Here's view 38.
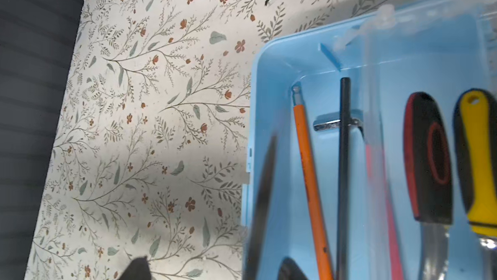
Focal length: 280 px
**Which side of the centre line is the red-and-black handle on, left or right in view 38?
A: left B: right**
B

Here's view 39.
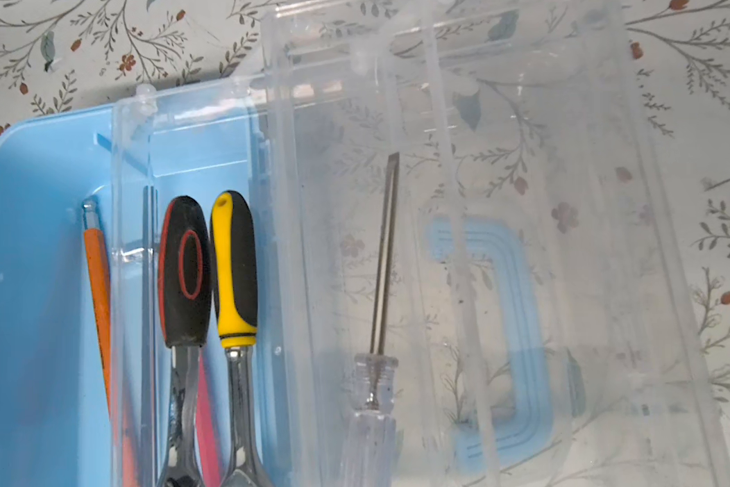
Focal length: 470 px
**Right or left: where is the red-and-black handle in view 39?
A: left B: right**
A

